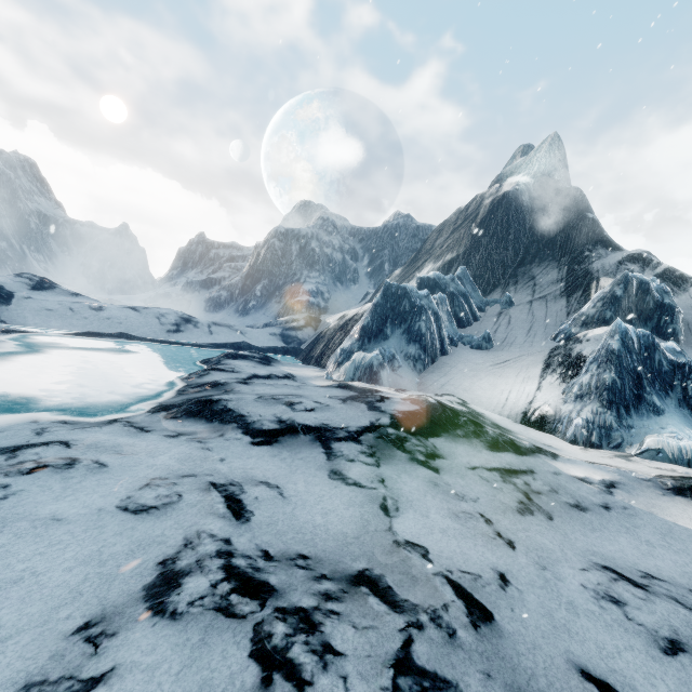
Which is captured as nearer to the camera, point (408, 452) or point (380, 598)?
point (380, 598)

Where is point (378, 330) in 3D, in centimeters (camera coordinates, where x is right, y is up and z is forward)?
(238, 113, 2502)

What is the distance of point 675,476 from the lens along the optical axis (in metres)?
10.1

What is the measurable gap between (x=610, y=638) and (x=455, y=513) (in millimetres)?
2613

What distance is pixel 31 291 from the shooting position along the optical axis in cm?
3225

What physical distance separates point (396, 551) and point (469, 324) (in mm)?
28147

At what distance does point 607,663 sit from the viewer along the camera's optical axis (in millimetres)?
3830

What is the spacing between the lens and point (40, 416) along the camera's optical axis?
9.30m

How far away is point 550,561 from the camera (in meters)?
5.53

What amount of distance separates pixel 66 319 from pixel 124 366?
1675cm

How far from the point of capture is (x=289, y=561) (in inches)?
170

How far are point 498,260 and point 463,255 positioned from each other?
3.73 m

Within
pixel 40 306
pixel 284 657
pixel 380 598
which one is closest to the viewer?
pixel 284 657

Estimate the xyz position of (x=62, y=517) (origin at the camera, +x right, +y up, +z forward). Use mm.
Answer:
(-3813, -2302, 4648)

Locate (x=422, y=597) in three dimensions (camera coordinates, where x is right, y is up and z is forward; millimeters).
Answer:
(886, -2923, 4023)

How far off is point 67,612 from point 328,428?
6.58 meters

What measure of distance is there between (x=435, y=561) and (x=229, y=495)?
133 inches

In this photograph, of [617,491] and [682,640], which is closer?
[682,640]

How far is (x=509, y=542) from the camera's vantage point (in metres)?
5.87

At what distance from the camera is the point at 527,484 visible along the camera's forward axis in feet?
27.7

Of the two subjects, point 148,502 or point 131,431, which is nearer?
point 148,502

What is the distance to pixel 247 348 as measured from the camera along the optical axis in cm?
3378

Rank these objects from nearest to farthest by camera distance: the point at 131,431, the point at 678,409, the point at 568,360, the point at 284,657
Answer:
1. the point at 284,657
2. the point at 131,431
3. the point at 678,409
4. the point at 568,360
